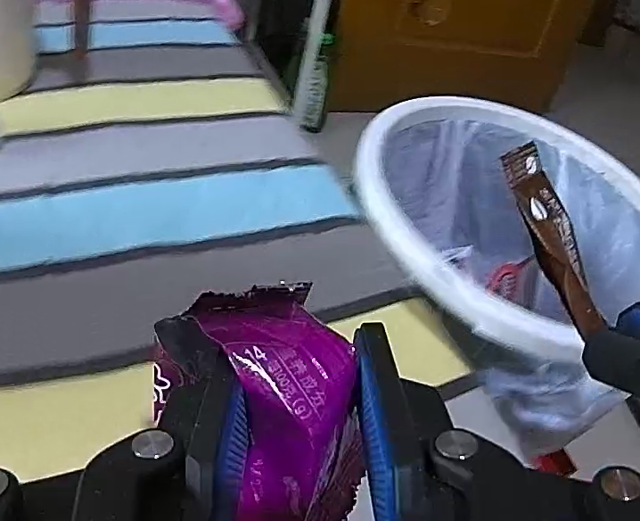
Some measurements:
Q: Depth of the striped table located at (99, 195) from the viewer? Round it.
A: Relative to the camera, the striped table located at (99, 195) sits at a depth of 10 in.
Q: Which is further into the scene, point (509, 28) or the purple wrapper located at (285, 427)?
A: Between point (509, 28) and the purple wrapper located at (285, 427), the object deeper in the scene is point (509, 28).
Q: Is the camera closer to point (431, 37) than to point (58, 286)?
A: no
Q: Identify whichever of point (326, 95) and point (449, 186) lies farther from the camera.
A: Comparing point (326, 95) with point (449, 186), the object at greater depth is point (326, 95).
Q: I want to know how far point (590, 2) is from the camera. Round it.
A: The distance between the lens and point (590, 2) is 55 in.
Q: Would you say point (83, 500) sits under 1 in away from the camera?
A: no
